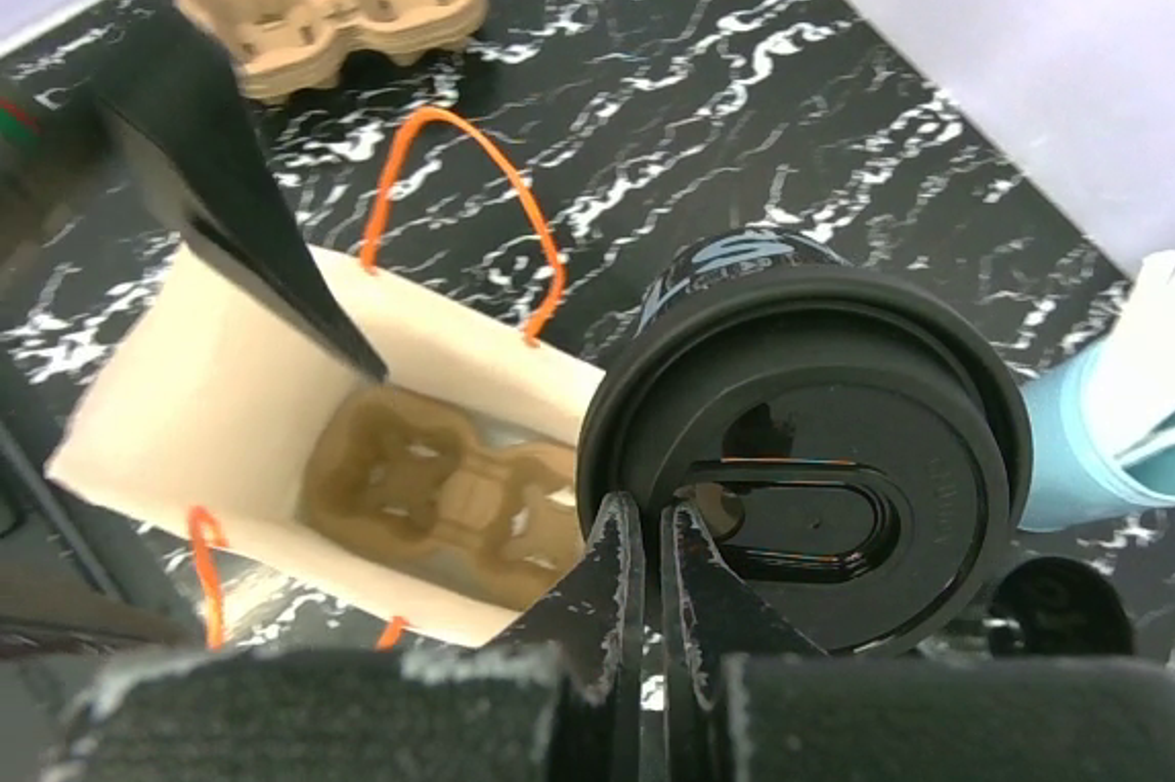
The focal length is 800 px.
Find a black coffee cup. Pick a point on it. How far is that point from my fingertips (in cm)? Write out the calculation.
Where the fingertips would meet: pixel (653, 512), depth ≈ 14.9 cm
Black coffee cup: pixel (793, 389), depth ≈ 13.4 cm
Forward = object depth − fingertip depth = 13.4 − 14.9 = -1.5 cm
Right of the fingertips ≈ 2.3 cm
Down from the fingertips ≈ -2.2 cm
Total distance = √(forward² + right² + down²) = √((-1.5)² + 2.3² + (-2.2)²) = 3.5 cm
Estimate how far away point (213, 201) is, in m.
0.168
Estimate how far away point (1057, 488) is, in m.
0.504
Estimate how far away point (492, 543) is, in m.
0.550
